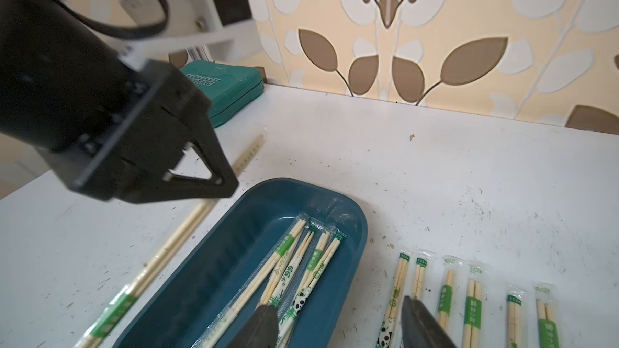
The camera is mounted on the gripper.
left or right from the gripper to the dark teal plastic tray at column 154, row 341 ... left
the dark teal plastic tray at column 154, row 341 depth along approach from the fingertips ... 7.3 centimeters
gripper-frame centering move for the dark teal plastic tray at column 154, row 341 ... 17.6 centimeters left, then 13.6 centimeters down
